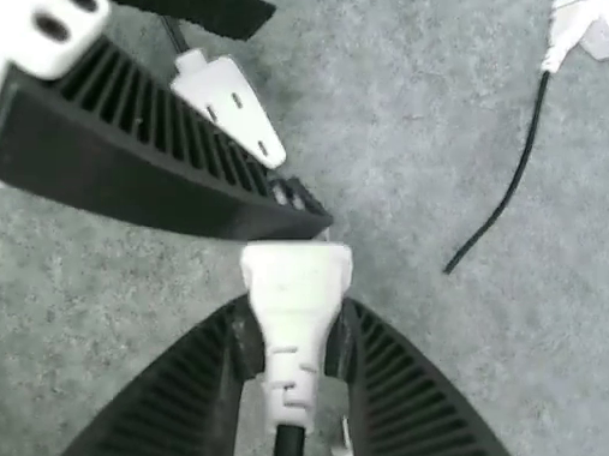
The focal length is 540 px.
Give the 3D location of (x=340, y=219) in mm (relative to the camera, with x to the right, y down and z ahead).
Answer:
(18, -4, 266)

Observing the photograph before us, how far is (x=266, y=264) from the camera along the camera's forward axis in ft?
0.370

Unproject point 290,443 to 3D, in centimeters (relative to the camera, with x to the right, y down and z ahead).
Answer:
(-0.3, 4.3, 11.0)

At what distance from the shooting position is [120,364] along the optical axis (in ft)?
0.757

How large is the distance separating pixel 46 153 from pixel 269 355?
5.6cm

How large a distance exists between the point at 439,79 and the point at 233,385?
0.224m

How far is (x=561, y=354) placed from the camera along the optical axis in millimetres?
326

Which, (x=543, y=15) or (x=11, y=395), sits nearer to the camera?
(x=11, y=395)

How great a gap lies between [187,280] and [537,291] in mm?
205

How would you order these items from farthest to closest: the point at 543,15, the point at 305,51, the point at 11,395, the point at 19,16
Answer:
1. the point at 543,15
2. the point at 305,51
3. the point at 11,395
4. the point at 19,16

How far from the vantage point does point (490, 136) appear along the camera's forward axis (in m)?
0.298

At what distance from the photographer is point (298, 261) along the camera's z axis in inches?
4.46

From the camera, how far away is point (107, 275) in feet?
0.750

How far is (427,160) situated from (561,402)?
0.178 m

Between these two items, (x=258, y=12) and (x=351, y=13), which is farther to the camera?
(x=351, y=13)

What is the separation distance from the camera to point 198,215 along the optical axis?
0.341 feet

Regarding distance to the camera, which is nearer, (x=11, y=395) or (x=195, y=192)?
(x=195, y=192)

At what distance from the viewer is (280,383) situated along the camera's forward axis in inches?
4.45

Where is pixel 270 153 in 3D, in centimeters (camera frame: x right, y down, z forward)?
(-1.4, -3.2, 23.2)

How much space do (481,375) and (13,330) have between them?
0.234 metres

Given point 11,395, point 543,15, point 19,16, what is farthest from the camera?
point 543,15

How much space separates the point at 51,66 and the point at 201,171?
0.029 m

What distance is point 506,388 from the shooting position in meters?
0.311
